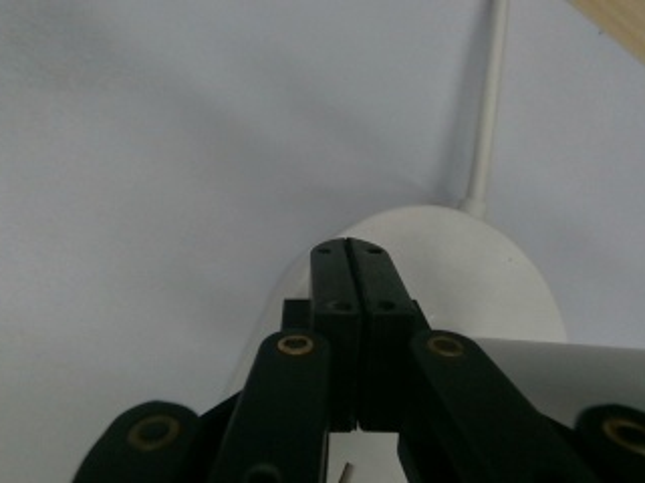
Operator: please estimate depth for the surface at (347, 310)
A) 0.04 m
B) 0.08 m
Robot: B)
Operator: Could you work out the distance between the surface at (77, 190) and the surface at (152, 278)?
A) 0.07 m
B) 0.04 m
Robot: B)
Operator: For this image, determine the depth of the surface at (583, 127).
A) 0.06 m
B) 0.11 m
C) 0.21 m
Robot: C)
